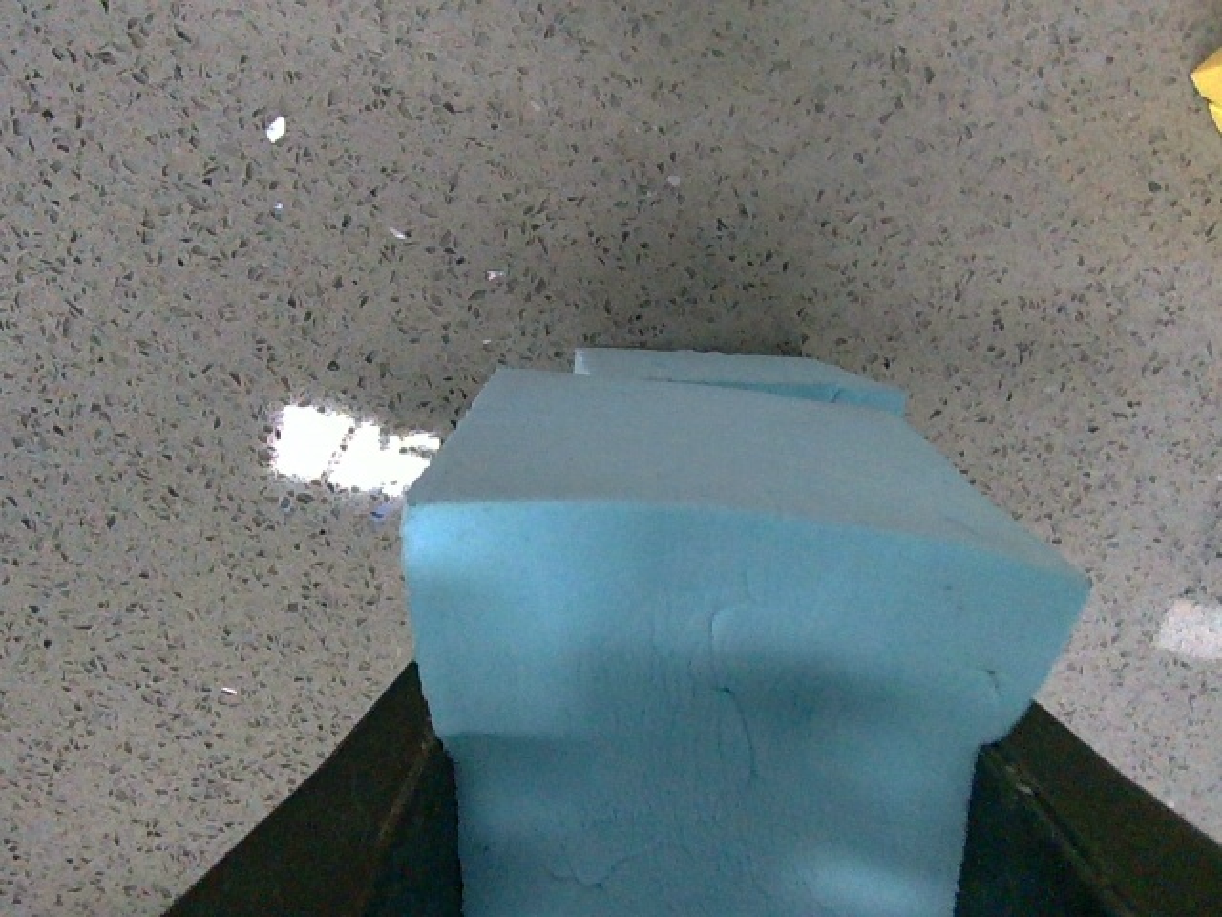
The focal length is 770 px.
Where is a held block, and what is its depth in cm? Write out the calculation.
Position in the image: (736, 633)
Edges: (413, 632), (1070, 632)
Size in the image = 1070 - 413 = 657 px
Physical size ≈ 5.9 cm
Distance from the camera = focal length × physical size / size in the image = 770 × 5.9 / 657 = 6.9 cm
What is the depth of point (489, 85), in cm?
17.3
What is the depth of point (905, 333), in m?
0.195
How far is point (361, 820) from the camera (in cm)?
6.1
